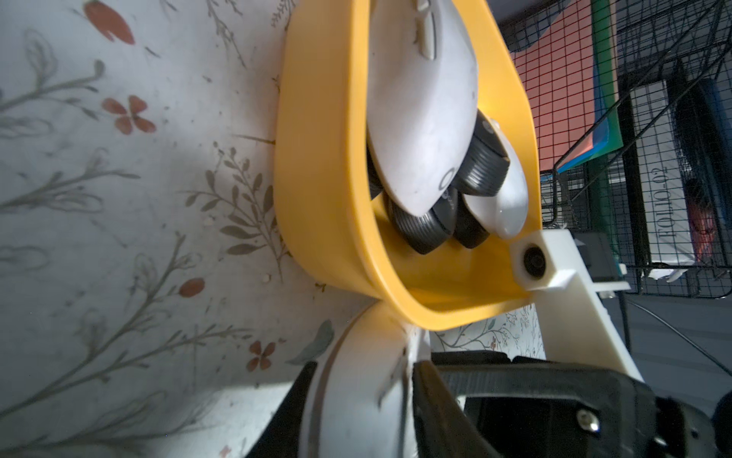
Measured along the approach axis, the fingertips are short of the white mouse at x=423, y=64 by 40 mm.
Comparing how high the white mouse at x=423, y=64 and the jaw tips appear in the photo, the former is higher.
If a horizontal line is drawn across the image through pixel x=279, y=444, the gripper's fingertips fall above it.
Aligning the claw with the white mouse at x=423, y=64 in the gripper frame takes 20 mm right and 95 mm up.
